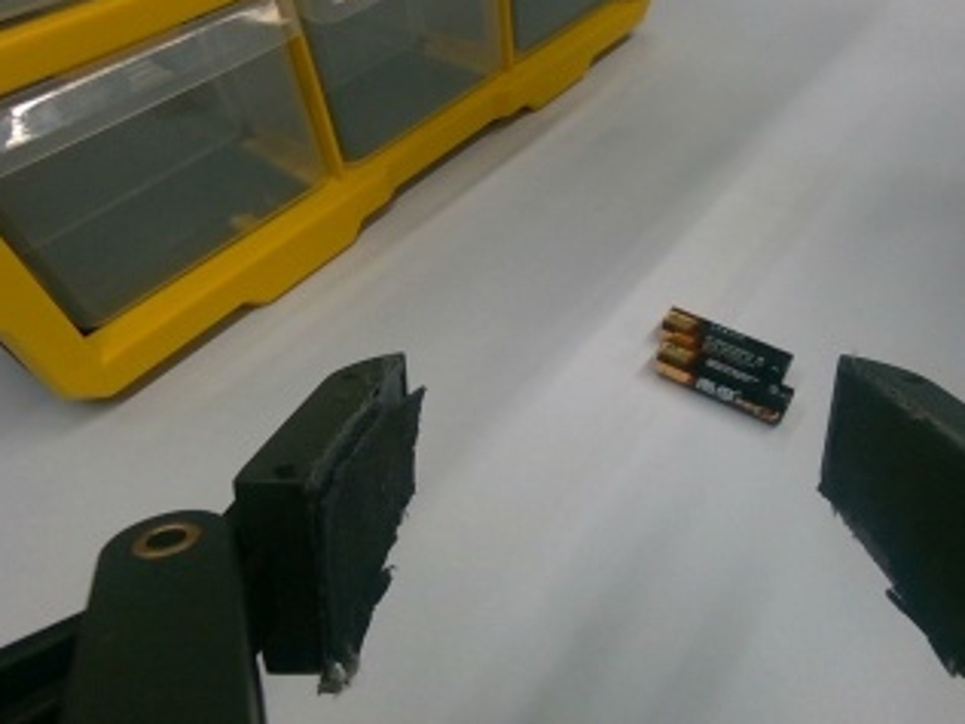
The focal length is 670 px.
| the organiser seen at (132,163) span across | 7.8 centimetres |
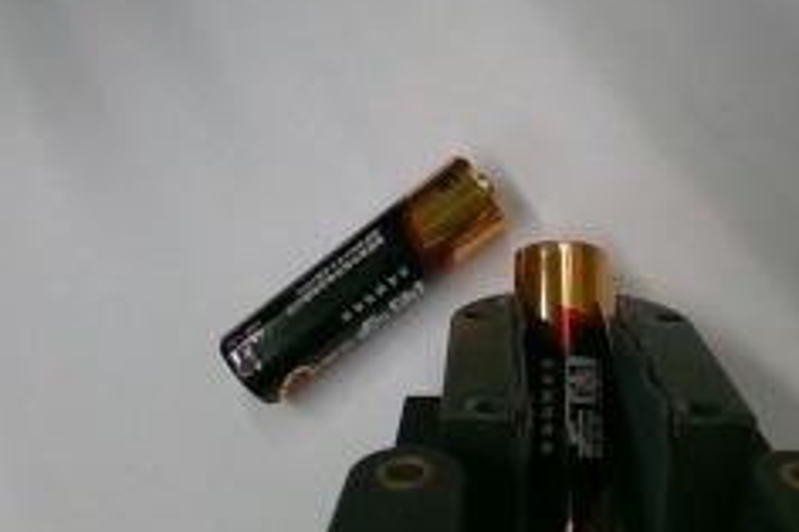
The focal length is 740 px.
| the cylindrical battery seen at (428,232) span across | 1.3 centimetres |
